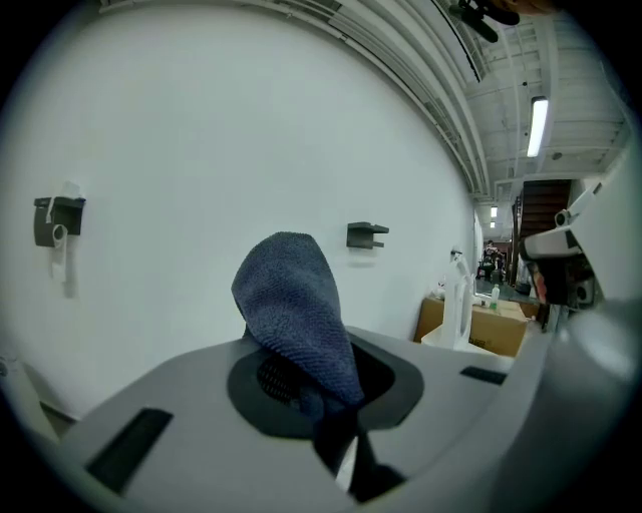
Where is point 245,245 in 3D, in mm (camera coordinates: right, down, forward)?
(-223, -20, 422)

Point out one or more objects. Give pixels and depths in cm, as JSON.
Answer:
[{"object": "white wall", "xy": [201, 150], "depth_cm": 32.8}, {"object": "cloth", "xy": [297, 316], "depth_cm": 6.9}]

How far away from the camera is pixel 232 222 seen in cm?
40.0

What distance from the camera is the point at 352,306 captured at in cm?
66.3

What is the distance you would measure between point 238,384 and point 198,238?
17.50 inches

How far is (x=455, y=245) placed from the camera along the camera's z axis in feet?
5.511

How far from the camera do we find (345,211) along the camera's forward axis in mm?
614

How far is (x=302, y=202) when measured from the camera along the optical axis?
1.680ft

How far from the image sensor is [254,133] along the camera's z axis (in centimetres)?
40.4

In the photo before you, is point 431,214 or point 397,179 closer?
point 397,179

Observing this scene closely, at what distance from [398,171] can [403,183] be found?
85 millimetres

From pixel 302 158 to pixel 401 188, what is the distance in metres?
0.678

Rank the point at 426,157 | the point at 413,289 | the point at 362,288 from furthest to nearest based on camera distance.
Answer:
1. the point at 426,157
2. the point at 413,289
3. the point at 362,288

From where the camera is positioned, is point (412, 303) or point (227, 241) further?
point (412, 303)

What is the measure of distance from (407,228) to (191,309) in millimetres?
1129

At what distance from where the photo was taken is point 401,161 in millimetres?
857

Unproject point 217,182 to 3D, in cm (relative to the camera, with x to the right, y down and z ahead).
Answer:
(-29.9, -20.3, 36.7)

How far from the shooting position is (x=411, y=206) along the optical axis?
92.3 cm
